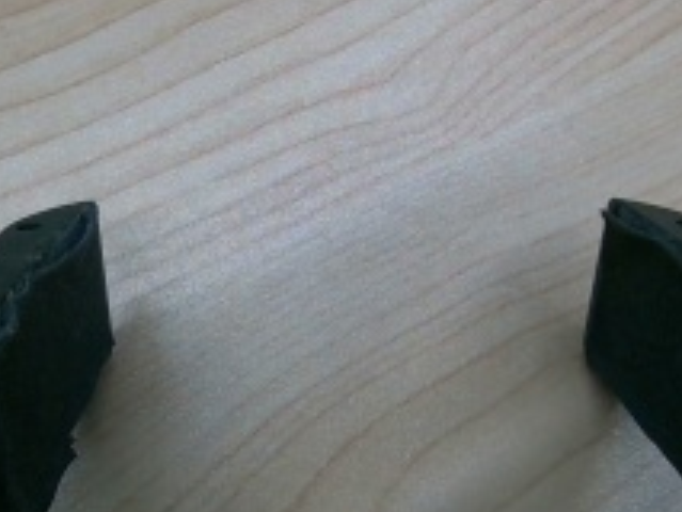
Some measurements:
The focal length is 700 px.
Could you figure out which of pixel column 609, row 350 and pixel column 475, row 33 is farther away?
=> Pixel column 475, row 33
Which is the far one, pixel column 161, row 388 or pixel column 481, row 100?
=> Pixel column 481, row 100
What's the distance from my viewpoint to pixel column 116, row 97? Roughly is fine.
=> Approximately 12 centimeters
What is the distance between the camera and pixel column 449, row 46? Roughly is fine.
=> Approximately 13 centimeters
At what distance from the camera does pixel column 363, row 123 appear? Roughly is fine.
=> Approximately 12 centimeters
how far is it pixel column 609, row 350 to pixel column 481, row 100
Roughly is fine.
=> Approximately 5 centimeters
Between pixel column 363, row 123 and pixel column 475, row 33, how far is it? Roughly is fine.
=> Approximately 3 centimeters
